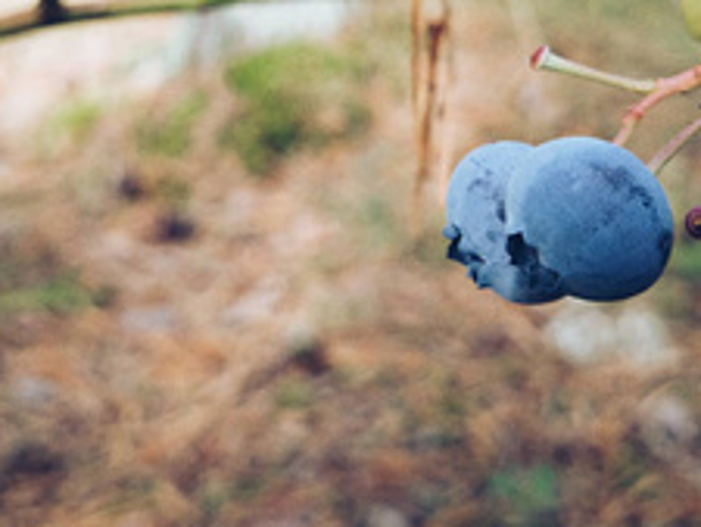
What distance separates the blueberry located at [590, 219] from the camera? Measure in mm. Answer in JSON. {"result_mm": 70}
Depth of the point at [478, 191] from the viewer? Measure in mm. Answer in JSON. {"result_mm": 77}
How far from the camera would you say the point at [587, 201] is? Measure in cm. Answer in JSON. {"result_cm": 7}
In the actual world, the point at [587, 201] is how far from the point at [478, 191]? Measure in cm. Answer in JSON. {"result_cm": 1}
